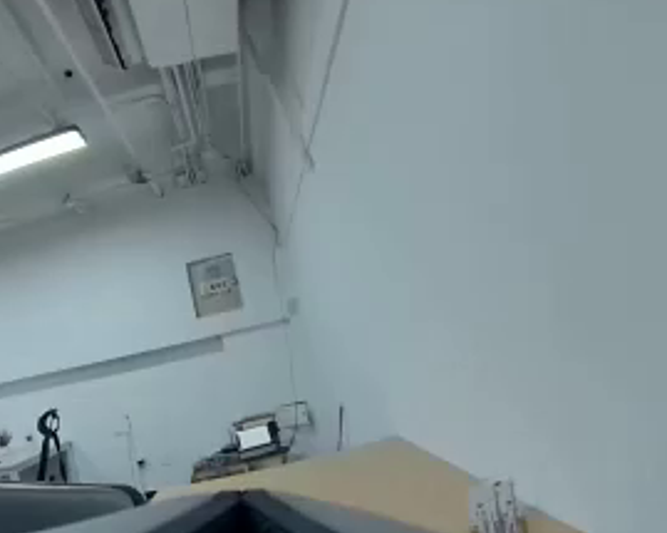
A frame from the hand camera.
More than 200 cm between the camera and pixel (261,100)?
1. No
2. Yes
2
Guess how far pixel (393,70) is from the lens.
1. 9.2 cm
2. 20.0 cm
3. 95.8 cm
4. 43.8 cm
3
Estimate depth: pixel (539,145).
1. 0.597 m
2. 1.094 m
1
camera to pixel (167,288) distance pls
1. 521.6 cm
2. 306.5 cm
2
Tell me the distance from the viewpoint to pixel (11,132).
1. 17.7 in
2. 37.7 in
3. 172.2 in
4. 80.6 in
4
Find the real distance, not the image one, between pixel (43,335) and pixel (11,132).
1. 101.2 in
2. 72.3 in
2
